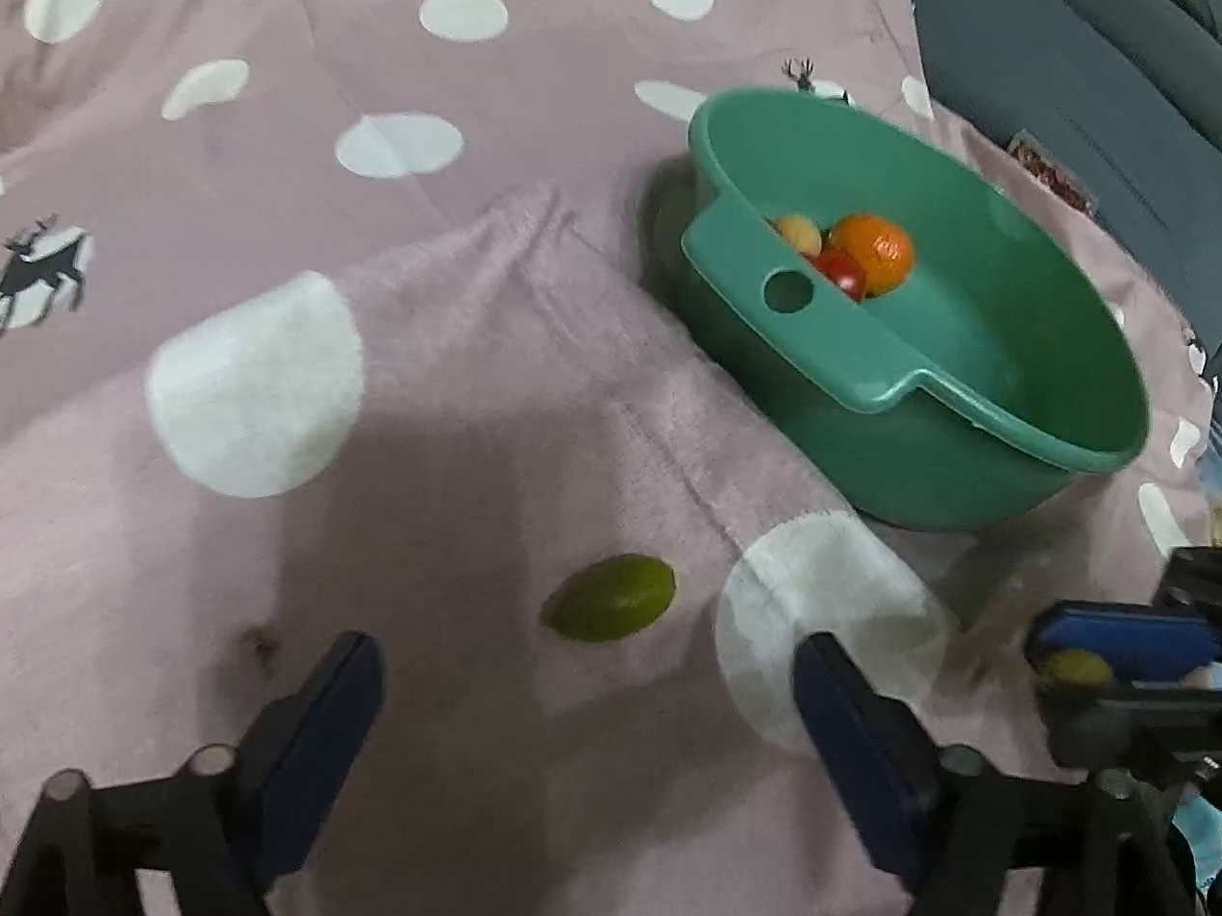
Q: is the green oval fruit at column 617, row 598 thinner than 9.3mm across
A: no
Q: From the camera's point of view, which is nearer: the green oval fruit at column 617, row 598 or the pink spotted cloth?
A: green oval fruit
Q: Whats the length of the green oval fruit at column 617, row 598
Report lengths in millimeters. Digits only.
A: 34
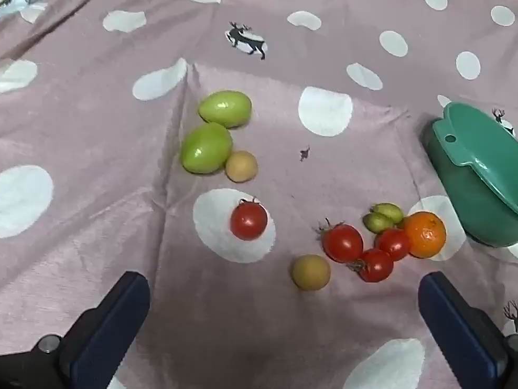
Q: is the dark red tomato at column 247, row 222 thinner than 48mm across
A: yes
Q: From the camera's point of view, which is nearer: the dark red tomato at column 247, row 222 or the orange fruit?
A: dark red tomato
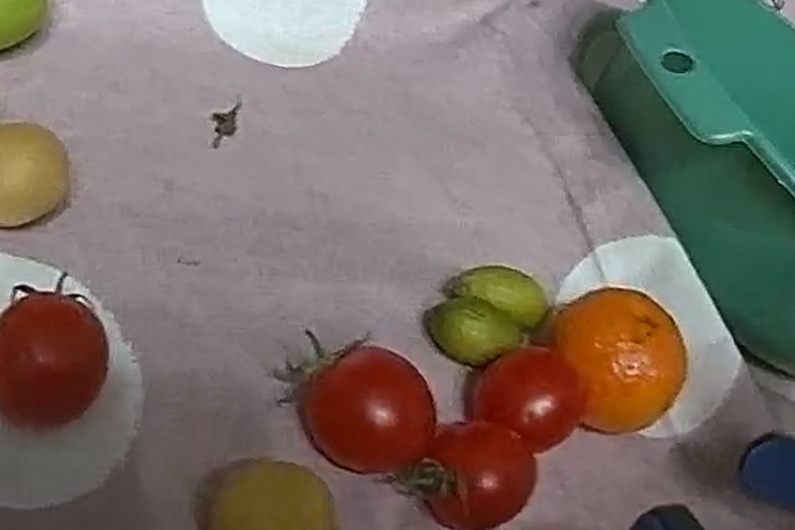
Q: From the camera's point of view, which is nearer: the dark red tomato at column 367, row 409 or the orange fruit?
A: dark red tomato
